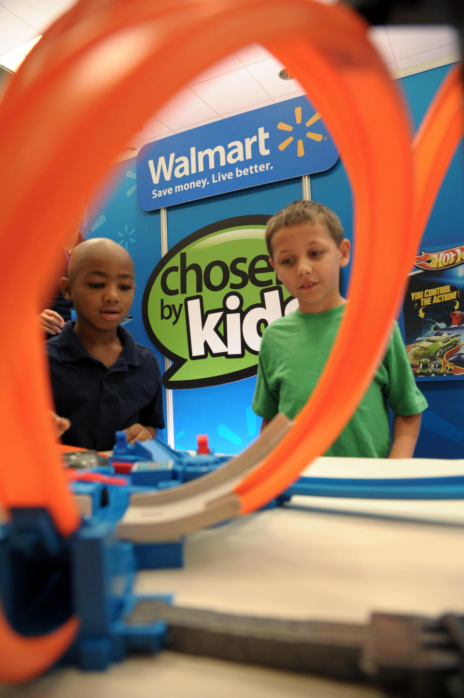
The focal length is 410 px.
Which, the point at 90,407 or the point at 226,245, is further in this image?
the point at 226,245

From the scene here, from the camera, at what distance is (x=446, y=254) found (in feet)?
4.56

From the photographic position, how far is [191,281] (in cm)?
180

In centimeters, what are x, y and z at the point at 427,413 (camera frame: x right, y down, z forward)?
(66, 22, 138)

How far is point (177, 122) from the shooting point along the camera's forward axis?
6.84 feet

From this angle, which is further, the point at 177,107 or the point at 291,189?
the point at 177,107

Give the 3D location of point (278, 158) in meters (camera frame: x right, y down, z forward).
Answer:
(0.19, -0.76, 1.65)

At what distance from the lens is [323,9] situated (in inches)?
8.2

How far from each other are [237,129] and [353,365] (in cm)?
174

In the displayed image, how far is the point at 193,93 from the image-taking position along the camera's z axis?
192 centimetres

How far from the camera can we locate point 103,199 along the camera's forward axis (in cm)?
203

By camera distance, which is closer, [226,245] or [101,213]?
[226,245]

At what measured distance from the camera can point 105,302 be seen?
85 cm

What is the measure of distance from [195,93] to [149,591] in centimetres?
215

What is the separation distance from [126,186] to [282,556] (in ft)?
6.72

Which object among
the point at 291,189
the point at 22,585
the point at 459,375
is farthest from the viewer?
the point at 291,189

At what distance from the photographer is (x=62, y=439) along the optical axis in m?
0.88

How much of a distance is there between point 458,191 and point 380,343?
4.60 feet

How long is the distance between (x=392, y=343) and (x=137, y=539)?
0.68 meters

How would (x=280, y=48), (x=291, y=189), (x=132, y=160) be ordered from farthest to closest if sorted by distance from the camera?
1. (x=132, y=160)
2. (x=291, y=189)
3. (x=280, y=48)

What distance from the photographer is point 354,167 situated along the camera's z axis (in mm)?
276

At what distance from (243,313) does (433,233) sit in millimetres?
743

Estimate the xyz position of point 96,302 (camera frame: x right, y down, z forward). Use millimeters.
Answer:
(-280, -97, 851)
